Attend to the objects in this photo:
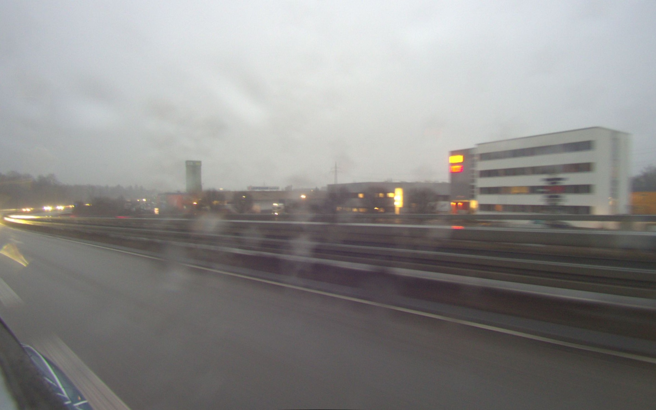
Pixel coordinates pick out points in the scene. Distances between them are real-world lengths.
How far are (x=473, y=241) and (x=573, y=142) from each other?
2470 inches

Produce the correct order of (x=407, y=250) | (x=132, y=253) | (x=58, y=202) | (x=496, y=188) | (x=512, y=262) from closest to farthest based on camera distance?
(x=512, y=262), (x=407, y=250), (x=132, y=253), (x=58, y=202), (x=496, y=188)

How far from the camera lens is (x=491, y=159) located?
6675 centimetres

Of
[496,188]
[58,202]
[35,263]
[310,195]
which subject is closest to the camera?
[35,263]

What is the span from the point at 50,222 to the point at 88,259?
22.0 m

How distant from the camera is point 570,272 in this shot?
4.46 metres

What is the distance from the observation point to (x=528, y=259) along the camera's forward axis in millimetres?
4855

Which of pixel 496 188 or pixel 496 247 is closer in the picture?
pixel 496 247

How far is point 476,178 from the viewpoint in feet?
228

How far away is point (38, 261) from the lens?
10.3 metres

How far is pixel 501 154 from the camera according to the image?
2549 inches

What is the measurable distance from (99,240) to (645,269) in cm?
1947

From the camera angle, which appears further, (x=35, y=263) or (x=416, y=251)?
(x=35, y=263)

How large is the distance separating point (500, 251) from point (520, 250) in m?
0.57

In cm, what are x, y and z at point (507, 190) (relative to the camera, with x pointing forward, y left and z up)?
(6396, -3455, 240)

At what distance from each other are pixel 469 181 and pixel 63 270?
78116mm

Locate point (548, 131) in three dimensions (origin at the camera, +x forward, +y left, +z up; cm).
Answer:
(5735, -3802, 1191)

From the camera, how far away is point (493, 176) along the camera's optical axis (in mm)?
66447

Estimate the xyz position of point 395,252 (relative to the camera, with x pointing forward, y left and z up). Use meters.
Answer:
(6.18, -1.31, -0.85)

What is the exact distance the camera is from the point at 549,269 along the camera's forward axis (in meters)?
4.63

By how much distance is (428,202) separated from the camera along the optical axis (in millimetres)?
50053

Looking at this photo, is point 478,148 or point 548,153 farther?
point 478,148

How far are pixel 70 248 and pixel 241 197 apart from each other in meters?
63.3
